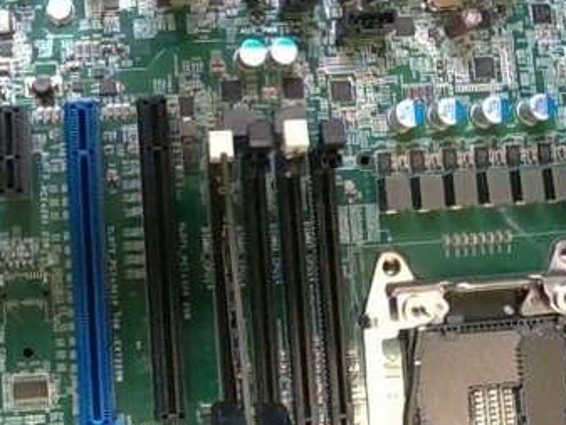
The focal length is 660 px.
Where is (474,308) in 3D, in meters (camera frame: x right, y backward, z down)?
(0.056, -0.208, 0.028)

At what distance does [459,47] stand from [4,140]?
14.0 centimetres

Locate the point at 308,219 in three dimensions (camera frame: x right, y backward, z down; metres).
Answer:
(0.007, -0.198, 0.002)

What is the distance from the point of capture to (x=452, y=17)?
0.209 meters

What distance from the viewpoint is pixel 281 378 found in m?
0.195

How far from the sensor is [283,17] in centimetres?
20.1

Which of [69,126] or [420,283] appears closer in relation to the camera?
[69,126]

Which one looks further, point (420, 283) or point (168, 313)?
point (420, 283)

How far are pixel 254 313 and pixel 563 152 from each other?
0.109 meters

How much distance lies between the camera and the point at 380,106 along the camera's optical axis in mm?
206

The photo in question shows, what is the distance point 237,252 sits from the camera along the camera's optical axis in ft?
0.633

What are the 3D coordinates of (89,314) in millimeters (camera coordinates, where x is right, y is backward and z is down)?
(-53, -178, 28)

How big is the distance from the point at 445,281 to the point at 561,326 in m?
0.038

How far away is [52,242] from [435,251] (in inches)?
4.49

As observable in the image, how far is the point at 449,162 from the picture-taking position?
20.9 cm

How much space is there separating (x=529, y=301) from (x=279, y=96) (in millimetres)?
97

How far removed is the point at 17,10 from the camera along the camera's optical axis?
0.185 metres

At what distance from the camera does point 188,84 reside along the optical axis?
0.195 m

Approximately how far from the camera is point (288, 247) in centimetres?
19.6

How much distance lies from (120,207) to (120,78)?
0.039m
